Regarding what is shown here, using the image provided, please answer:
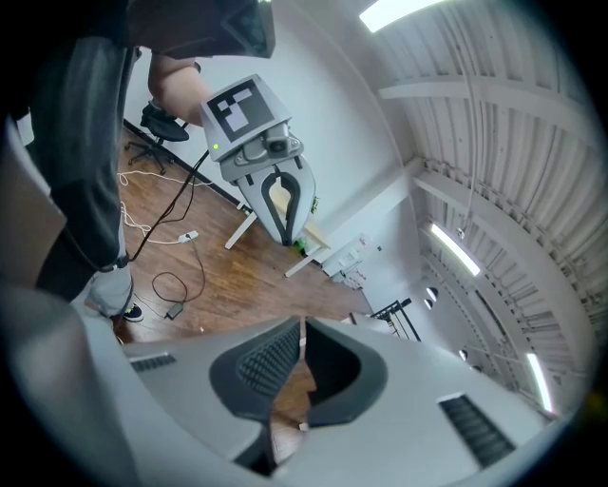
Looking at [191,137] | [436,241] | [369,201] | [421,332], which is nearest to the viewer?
[191,137]

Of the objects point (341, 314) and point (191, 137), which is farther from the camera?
point (341, 314)

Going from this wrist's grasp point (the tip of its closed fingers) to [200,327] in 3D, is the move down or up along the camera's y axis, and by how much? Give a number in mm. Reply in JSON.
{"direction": "down", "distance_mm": 527}

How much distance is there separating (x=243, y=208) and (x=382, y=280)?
201.85 inches

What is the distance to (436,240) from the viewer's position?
2.846 meters

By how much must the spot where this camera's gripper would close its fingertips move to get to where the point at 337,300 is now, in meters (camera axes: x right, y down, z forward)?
(0.717, 1.196, 2.691)

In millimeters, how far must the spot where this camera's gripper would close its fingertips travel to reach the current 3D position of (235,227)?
1825

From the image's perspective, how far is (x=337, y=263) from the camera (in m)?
3.062

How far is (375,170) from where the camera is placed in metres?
2.205

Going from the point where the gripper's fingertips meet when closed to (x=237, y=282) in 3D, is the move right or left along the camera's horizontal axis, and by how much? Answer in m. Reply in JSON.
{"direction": "left", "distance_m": 0.610}

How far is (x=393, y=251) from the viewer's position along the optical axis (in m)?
3.842

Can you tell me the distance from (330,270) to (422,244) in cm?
352.4

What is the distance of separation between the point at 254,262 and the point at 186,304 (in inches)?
34.92

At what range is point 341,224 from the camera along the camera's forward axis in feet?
8.187

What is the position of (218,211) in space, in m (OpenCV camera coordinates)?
(-1.066, -0.356, 1.604)

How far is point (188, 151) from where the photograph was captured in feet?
4.621

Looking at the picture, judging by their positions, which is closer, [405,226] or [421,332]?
[405,226]

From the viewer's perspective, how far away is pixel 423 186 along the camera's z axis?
6.589ft

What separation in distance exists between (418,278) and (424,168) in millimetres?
6098

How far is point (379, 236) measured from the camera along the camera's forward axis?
3.285 meters

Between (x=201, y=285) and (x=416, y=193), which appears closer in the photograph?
(x=201, y=285)

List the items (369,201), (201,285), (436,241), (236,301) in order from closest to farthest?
(201,285) < (236,301) < (369,201) < (436,241)

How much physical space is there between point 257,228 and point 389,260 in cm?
404.6

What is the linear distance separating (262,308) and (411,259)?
535.9 centimetres

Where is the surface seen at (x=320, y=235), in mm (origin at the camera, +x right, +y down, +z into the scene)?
(197, -56, 1638)

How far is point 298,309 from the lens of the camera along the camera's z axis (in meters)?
1.681

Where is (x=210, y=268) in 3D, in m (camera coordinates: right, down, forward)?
(-0.800, 0.245, 1.086)
